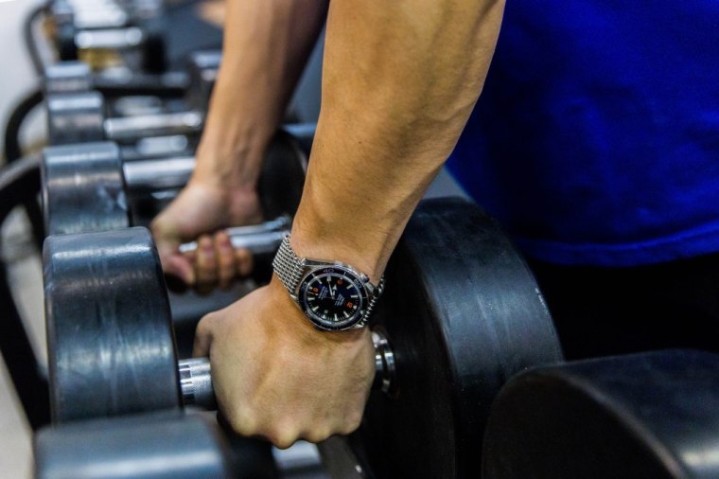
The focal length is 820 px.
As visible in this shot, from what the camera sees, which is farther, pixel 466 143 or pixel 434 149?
pixel 466 143

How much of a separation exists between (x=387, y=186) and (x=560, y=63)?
0.22 m

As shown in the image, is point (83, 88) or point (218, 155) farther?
point (83, 88)

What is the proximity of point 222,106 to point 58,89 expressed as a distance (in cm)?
44

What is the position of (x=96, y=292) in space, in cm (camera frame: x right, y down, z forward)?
(-18, 4, 55)

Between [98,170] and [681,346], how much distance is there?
0.58 meters

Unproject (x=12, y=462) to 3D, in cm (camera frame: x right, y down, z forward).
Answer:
(-66, 43, 156)

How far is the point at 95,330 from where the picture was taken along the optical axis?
53cm

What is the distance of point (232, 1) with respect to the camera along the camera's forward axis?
1043 mm

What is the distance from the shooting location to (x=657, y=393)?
1.42 ft

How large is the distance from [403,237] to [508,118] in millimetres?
178

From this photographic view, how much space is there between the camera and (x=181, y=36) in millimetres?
2143

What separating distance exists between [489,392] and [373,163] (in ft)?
0.64

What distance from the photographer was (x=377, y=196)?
1.87 ft

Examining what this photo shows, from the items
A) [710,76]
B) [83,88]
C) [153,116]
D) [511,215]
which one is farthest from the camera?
[153,116]

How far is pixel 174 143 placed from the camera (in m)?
2.24

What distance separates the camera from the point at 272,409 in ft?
2.08

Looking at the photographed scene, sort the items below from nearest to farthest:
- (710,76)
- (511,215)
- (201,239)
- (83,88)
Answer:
(710,76) < (511,215) < (201,239) < (83,88)

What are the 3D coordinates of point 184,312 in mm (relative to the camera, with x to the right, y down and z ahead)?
(-221, 93, 1033)

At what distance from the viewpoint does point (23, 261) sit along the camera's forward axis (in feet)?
7.54

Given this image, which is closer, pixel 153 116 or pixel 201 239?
pixel 201 239

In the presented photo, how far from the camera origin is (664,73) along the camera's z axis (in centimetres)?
64

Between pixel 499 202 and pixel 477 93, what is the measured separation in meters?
0.30
